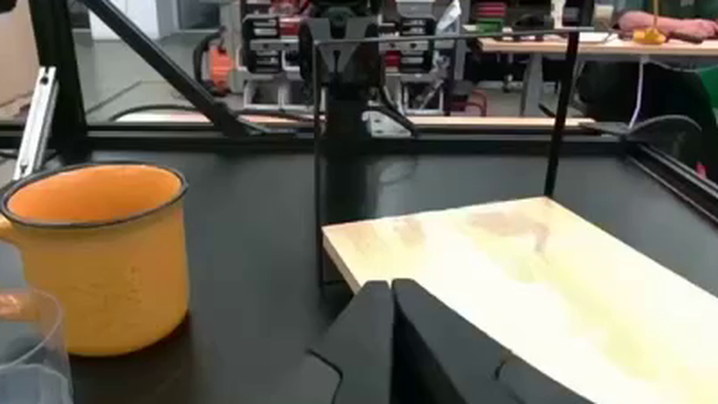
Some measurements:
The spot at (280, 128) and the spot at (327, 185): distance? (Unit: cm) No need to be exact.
Somewhere around 17 centimeters.
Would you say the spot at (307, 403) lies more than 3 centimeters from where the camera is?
yep
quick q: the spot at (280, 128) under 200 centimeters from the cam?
yep
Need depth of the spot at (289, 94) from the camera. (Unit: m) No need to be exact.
Around 2.23 meters.
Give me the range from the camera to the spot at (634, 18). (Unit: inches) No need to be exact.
92 inches from the camera.
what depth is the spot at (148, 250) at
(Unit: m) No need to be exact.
It's 0.33 meters away.
